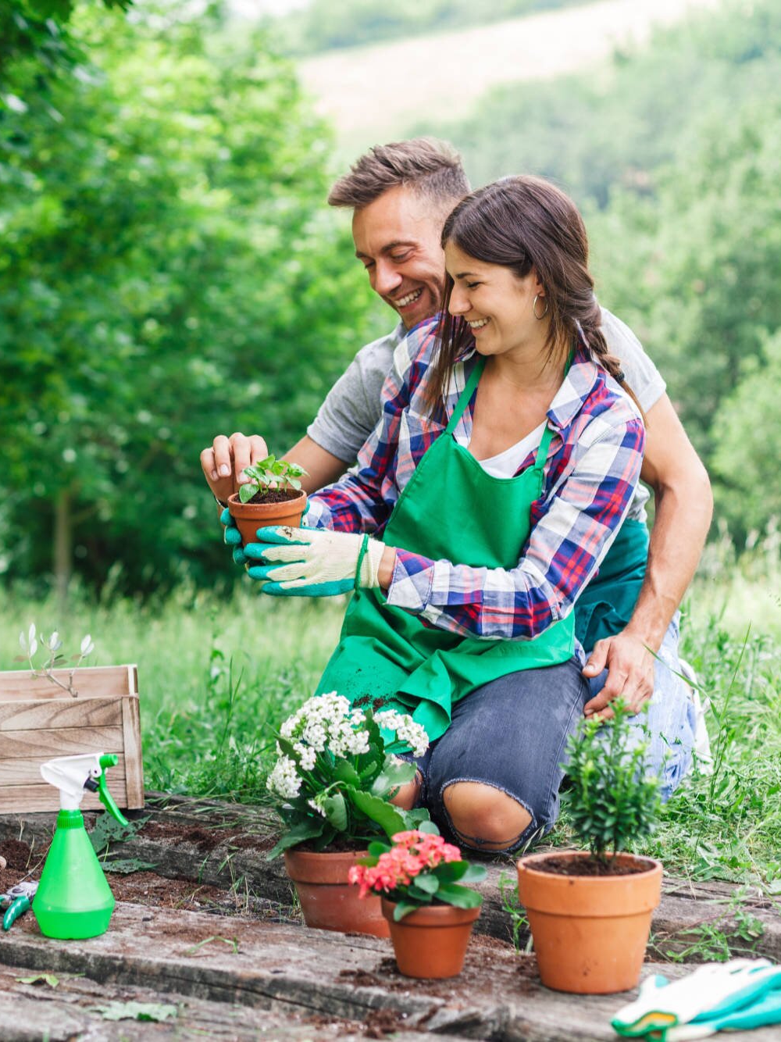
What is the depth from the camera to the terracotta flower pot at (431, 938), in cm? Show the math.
Opposite edges: (382, 912), (480, 912)
Actual size across the view ≈ 18.1 cm
Size in pixels = 480 - 382 = 98 px
Focal length ≈ 1190 px
Depth = focal length · actual size / size in pixels = 1190 · 18.1 / 98 = 219.8 cm
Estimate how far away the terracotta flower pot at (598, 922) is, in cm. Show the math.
Opposite edges: (517, 886), (661, 886)
Actual size across the view ≈ 25.8 cm
Size in pixels = 661 - 517 = 144 px
Depth = focal length · actual size / size in pixels = 1190 · 25.8 / 144 = 213.2 cm
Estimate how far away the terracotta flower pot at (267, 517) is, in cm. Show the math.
Opposite edges: (228, 509), (306, 505)
Actual size across the view ≈ 17.9 cm
Size in pixels = √((306 - 228)² + (509 - 505)²) = 78 px
Depth = focal length · actual size / size in pixels = 1190 · 17.9 / 78 = 273.1 cm
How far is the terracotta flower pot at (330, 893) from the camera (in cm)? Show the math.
Opposite edges: (285, 852), (389, 935)
Actual size across the view ≈ 28.3 cm
Size in pixels = √((389 - 285)² + (935 - 852)²) = 133 px
Depth = focal length · actual size / size in pixels = 1190 · 28.3 / 133 = 253.2 cm
